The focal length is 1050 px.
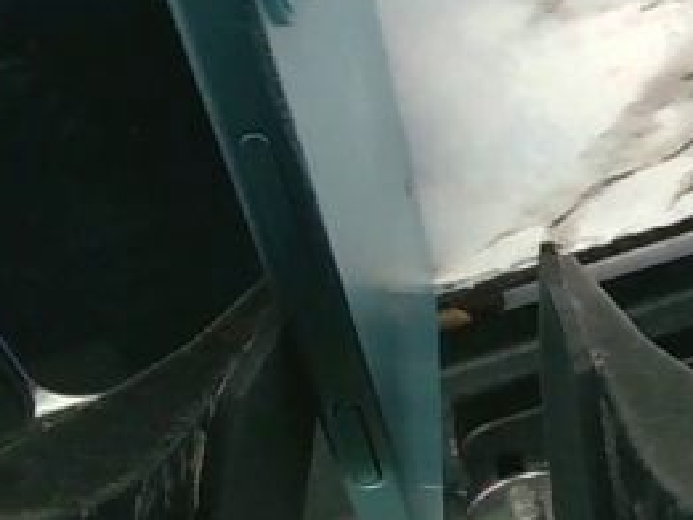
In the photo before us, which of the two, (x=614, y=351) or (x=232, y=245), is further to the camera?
(x=232, y=245)

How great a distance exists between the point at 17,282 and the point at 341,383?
8.6 cm

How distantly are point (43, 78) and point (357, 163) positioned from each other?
0.183 ft

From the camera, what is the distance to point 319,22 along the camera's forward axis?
0.395 feet

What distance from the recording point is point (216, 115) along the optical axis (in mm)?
99

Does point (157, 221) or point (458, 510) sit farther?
point (458, 510)

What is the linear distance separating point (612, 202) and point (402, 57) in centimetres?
5.8

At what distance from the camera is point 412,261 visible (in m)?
0.183

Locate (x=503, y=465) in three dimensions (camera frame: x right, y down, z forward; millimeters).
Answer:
(38, 48, 251)

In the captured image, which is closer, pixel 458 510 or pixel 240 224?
pixel 240 224

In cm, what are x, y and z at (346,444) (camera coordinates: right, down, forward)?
(0.0, 2.3, 13.4)

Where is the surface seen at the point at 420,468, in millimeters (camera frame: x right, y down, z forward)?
(11, 30, 154)

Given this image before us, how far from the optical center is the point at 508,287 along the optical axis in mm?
222

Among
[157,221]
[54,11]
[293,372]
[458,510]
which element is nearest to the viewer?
[293,372]

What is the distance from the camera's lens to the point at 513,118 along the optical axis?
0.619 feet

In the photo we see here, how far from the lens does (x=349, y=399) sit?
129 mm

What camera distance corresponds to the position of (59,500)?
74mm

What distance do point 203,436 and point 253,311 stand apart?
3.4 centimetres

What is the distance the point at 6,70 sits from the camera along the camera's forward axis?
0.161 meters

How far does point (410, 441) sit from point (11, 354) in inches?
3.51

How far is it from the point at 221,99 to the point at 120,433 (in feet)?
0.101

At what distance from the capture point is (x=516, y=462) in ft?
0.821

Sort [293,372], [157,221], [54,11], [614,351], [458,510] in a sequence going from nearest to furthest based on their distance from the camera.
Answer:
[614,351] < [293,372] < [54,11] < [157,221] < [458,510]
